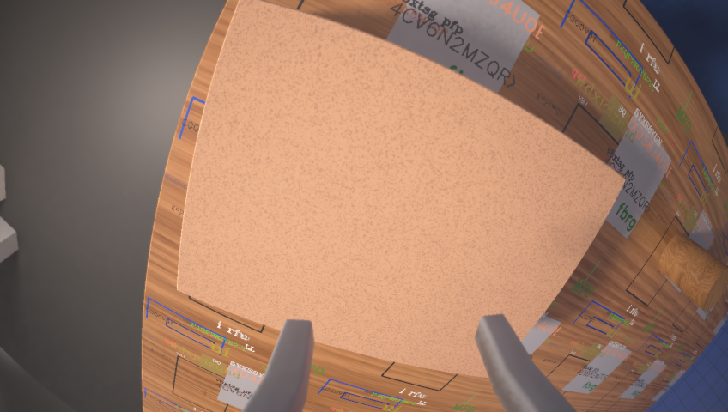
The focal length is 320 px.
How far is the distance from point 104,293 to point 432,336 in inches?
81.14

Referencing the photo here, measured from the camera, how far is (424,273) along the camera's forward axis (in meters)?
0.161

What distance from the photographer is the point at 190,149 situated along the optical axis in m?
0.192

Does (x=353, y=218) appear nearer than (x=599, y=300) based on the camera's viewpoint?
Yes

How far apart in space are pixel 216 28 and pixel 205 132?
0.277ft

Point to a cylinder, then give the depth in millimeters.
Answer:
[694, 271], 184 millimeters

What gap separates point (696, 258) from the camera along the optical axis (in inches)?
7.37

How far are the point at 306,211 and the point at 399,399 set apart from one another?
25.4cm

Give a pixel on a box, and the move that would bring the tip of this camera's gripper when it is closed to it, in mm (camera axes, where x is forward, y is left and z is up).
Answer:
[378,194], offset (49, 4, 46)

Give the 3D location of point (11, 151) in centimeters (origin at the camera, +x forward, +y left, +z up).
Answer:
(106.4, 214.4, 33.2)

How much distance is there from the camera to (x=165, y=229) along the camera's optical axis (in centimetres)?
21.5

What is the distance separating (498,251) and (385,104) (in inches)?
3.72

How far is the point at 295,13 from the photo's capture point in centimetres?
11.4

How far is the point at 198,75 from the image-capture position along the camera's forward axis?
17.4cm

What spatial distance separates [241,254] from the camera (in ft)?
0.513

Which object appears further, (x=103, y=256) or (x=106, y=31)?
(x=103, y=256)

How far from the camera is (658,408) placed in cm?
36.9

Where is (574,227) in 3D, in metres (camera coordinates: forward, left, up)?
(0.152, -0.118, -0.012)

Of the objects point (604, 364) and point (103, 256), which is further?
point (103, 256)
